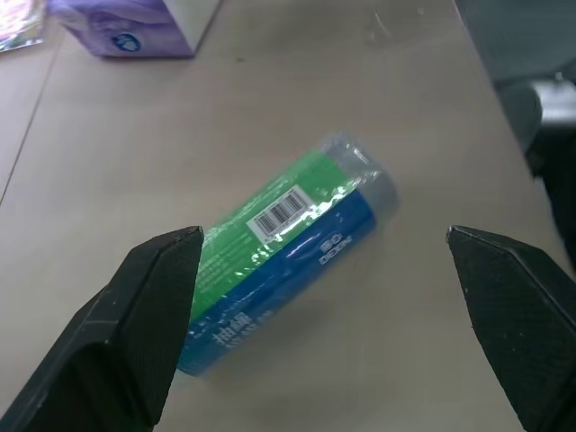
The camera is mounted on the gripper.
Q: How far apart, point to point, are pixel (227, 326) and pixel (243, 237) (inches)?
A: 1.5 in
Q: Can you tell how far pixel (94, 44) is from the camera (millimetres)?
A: 290 mm
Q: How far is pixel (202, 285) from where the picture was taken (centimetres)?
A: 15.3 cm
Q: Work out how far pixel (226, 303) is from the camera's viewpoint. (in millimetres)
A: 151 mm
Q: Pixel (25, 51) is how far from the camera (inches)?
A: 12.8 in
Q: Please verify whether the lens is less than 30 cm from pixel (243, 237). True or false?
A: true
